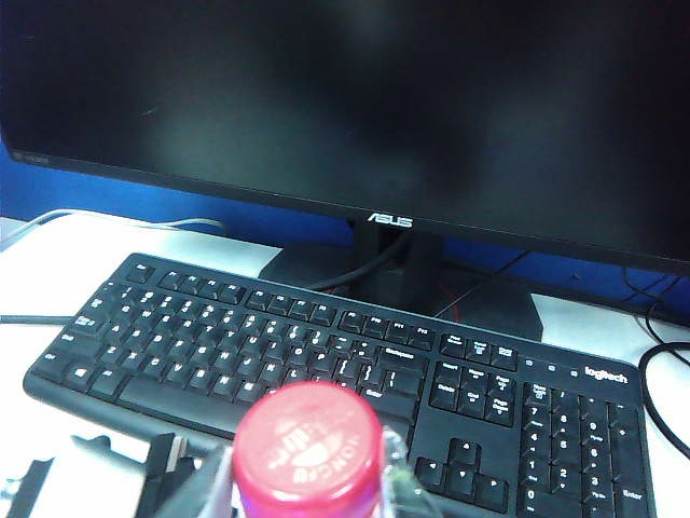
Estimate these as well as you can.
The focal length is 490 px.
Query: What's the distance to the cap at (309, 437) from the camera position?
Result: Roughly 98 millimeters.
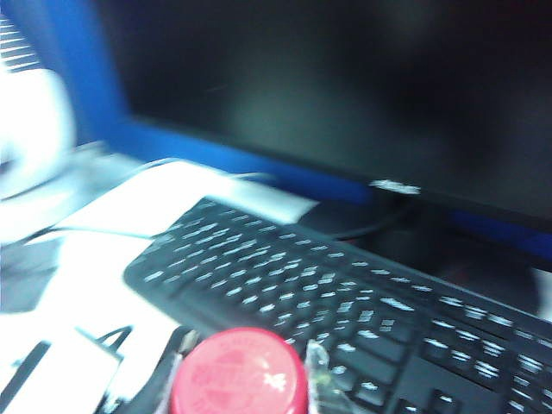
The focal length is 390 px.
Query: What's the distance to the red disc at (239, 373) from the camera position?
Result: Roughly 88 millimeters.
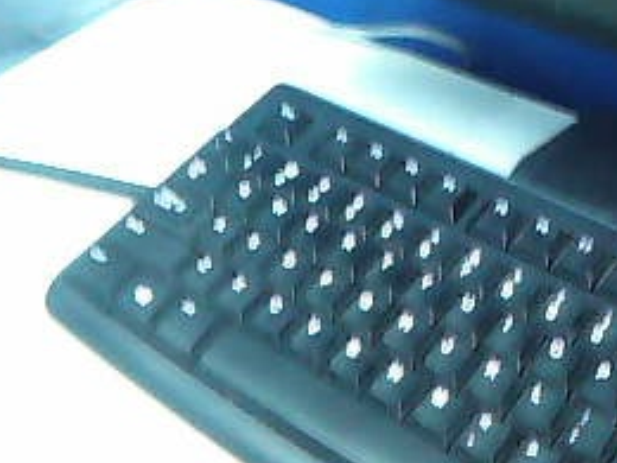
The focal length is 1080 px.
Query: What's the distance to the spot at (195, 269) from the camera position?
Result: Roughly 437 millimeters.
